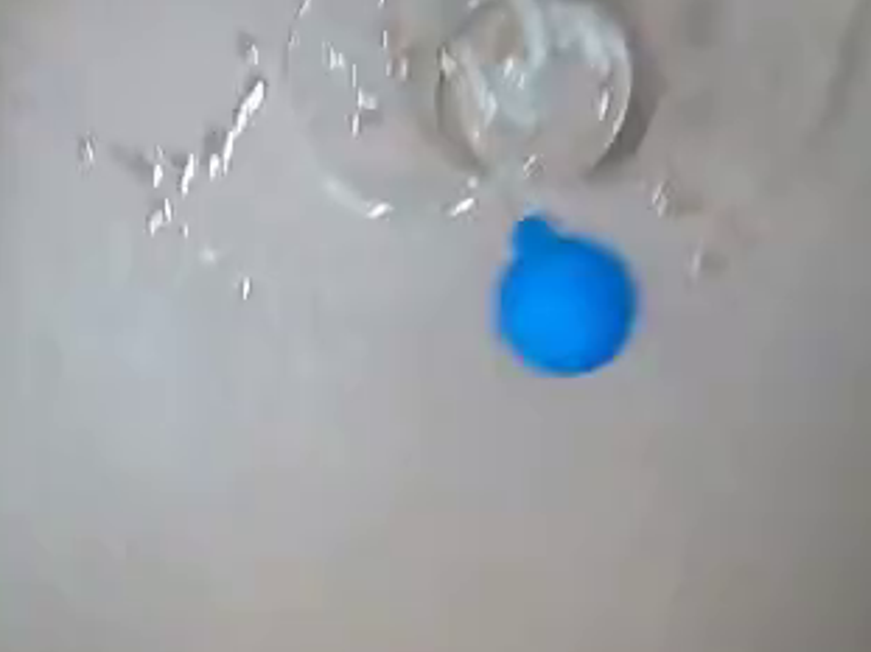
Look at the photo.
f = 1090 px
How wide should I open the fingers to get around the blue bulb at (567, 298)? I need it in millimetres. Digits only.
33
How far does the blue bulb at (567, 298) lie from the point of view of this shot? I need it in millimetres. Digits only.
249
